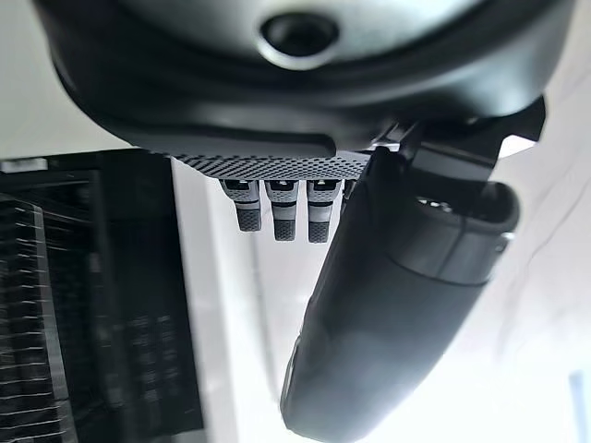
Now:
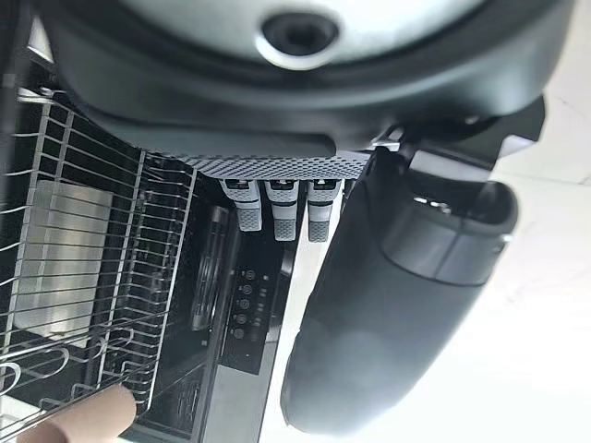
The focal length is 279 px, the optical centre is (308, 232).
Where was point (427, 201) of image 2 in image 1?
on the gripper
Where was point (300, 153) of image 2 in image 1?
on the gripper
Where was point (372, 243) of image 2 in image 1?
on the gripper
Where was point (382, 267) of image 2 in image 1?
on the gripper
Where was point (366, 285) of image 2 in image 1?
on the gripper
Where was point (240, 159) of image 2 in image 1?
on the gripper
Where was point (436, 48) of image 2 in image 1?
on the gripper
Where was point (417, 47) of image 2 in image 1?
on the gripper
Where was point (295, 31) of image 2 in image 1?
on the gripper
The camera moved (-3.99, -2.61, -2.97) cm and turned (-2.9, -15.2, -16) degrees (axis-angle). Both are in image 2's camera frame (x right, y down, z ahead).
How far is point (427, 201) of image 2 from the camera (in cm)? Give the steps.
In image 1: it moves with the camera, so can't triangulate
Depth by eye ~ 5.1 cm
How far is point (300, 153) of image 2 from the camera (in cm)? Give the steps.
In image 1: it moves with the camera, so can't triangulate
Depth by eye ~ 6.4 cm
